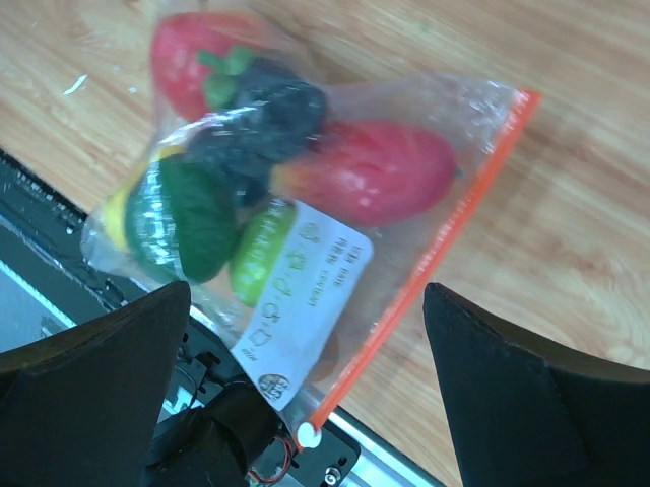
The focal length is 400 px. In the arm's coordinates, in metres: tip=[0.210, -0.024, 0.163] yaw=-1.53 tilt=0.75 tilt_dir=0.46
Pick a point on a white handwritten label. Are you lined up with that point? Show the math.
White handwritten label: at (323, 258)
Going straight down, the gripper lands at: (367, 244)
Error right in the picture ≈ -0.023 m
Error up in the picture ≈ -0.008 m
Picture right, in the arm's axes = (cos(yaw), sin(yaw)) = (cos(-1.53), sin(-1.53)) = (0.041, -0.999)
Picture up, in the arm's axes = (-sin(yaw), cos(yaw)) = (0.999, 0.041)
Move = error right × picture right + error up × picture up = -0.023 × (0.041, -0.999) + (-0.008) × (0.999, 0.041) = (-0.009, 0.023) m
Goal = tip + move = (0.210, -0.024) + (-0.009, 0.023) = (0.201, -0.001) m
Distance to move = √((-0.009)² + 0.023²) = 0.025 m
Lined up (within 0.02 m)? 0.025 ≥ 0.02, so no
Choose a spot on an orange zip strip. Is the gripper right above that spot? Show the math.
Orange zip strip: at (526, 101)
Going straight down, the gripper lands at: (367, 244)
Error right in the picture ≈ 0.080 m
Error up in the picture ≈ 0.081 m
Picture right, in the arm's axes = (cos(yaw), sin(yaw)) = (cos(-1.53), sin(-1.53)) = (0.041, -0.999)
Picture up, in the arm's axes = (-sin(yaw), cos(yaw)) = (0.999, 0.041)
Move = error right × picture right + error up × picture up = 0.080 × (0.041, -0.999) + 0.081 × (0.999, 0.041) = (0.084, -0.077) m
Goal = tip + move = (0.210, -0.024) + (0.084, -0.077) = (0.294, -0.101) m
Distance to move = √(0.084² + (-0.077)²) = 0.114 m
Lined up (within 0.02 m)? 0.114 ≥ 0.02, so no
